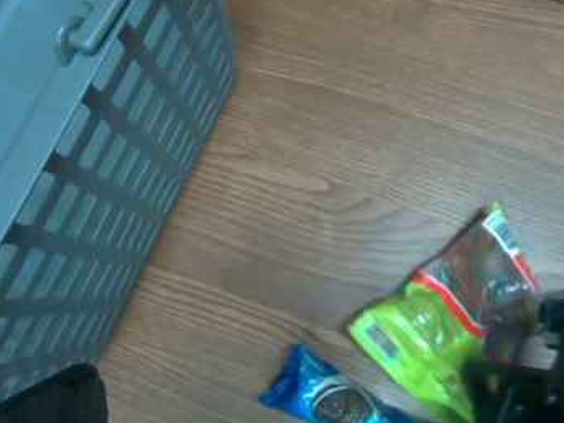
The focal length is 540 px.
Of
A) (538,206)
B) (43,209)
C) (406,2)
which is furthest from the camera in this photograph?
(406,2)

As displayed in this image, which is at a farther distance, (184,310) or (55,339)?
(184,310)

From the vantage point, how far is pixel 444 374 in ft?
1.34

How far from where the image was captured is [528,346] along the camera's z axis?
1.399 feet

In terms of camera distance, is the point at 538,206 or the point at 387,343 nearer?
the point at 387,343

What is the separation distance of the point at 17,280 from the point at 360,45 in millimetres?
362

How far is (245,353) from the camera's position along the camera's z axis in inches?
18.52

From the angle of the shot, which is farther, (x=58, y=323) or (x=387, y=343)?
(x=387, y=343)

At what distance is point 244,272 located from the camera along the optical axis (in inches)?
19.06

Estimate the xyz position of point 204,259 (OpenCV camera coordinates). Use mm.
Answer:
(-65, 42, 491)

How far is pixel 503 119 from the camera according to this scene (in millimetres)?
479

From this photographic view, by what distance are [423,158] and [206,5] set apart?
0.767 ft

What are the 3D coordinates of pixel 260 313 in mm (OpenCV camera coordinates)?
(-16, 88, 475)

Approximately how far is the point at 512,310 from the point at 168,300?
11.54 inches

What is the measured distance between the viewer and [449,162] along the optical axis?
47.8 centimetres

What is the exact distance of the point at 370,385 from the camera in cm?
45.1

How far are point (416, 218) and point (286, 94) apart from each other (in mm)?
169

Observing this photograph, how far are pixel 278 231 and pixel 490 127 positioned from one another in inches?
8.67

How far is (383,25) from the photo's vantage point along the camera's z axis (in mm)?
512

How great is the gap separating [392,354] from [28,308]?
0.26 m

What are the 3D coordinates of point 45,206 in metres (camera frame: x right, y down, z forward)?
(-0.110, -0.002, 0.276)

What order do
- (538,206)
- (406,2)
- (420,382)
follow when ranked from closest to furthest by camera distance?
(420,382) < (538,206) < (406,2)

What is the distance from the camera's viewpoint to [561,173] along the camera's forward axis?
1.515 ft
